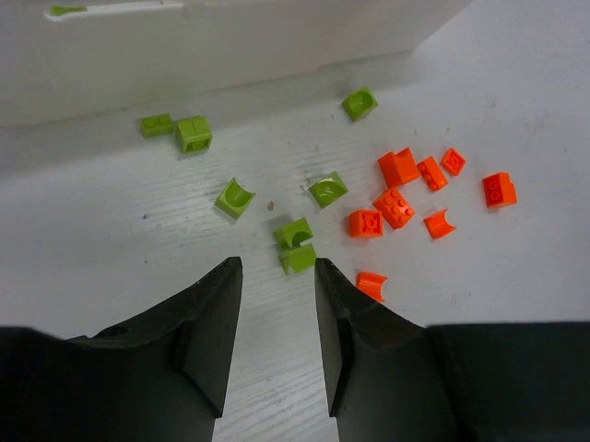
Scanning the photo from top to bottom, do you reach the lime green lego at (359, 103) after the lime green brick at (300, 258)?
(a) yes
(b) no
b
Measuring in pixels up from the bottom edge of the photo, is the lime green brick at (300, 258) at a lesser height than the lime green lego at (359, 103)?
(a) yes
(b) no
a
